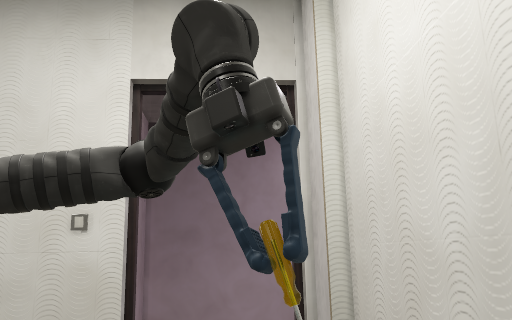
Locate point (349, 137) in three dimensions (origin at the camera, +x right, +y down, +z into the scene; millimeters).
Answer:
(443, -107, 2018)

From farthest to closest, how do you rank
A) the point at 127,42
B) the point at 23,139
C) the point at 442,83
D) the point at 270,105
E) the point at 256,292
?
the point at 256,292 → the point at 127,42 → the point at 23,139 → the point at 442,83 → the point at 270,105

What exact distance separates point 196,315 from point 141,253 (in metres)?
0.935

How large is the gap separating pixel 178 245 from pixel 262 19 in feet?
10.311

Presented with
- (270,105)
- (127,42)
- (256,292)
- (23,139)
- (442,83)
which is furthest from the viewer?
(256,292)

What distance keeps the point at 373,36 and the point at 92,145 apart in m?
1.559

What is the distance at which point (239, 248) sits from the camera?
4.986m

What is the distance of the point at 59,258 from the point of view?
219.5 centimetres

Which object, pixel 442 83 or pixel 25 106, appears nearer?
pixel 442 83

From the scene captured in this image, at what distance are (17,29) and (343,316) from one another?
2346mm

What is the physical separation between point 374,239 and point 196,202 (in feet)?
11.718

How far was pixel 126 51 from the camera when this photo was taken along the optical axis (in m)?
2.462

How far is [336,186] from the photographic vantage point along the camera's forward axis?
208.4 cm

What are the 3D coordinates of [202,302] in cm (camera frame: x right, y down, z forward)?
(-60.6, 161.4, 482.8)

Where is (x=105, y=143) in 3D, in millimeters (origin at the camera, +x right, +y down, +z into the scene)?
(-826, -91, 2339)

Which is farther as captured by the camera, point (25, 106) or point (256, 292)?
point (256, 292)

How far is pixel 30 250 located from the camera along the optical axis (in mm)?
2192

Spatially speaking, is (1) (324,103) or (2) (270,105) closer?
(2) (270,105)

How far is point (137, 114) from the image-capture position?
2.464 meters

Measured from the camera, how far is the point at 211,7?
0.442 meters

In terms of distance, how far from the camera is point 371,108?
1719 mm

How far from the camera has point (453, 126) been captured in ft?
3.644

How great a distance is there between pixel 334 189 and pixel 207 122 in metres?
1.725
